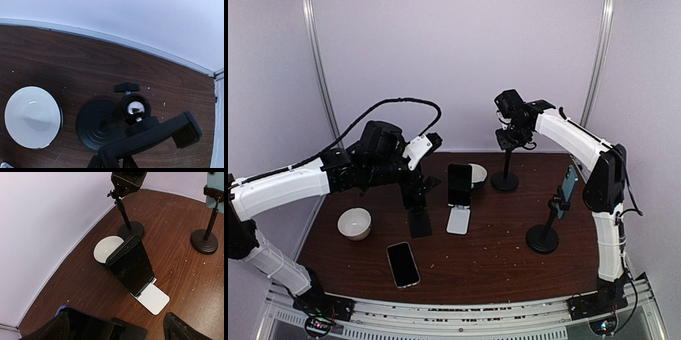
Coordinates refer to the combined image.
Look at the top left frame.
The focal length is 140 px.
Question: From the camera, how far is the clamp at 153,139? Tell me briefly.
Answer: 8.1 centimetres, roughly.

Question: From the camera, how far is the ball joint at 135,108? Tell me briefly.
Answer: 10.7 centimetres, roughly.

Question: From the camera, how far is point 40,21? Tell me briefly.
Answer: 33.5 centimetres, roughly.

